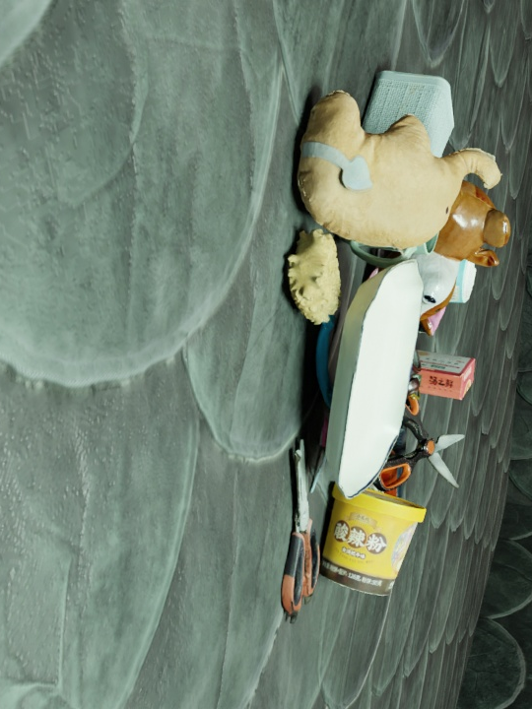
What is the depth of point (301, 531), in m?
0.98
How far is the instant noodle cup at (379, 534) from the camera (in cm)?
112.0
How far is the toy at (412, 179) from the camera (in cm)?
89.5
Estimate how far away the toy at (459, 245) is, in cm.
110.9
